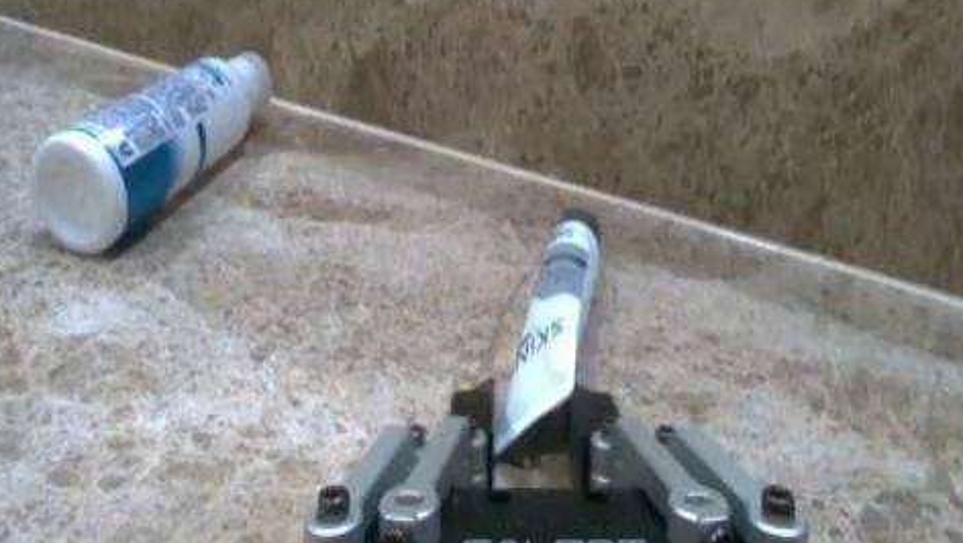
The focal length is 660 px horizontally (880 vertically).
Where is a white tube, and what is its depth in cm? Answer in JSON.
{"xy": [109, 174], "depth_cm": 25.7}
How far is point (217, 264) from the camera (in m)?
0.272
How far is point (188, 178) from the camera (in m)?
0.302
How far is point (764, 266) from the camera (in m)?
0.313
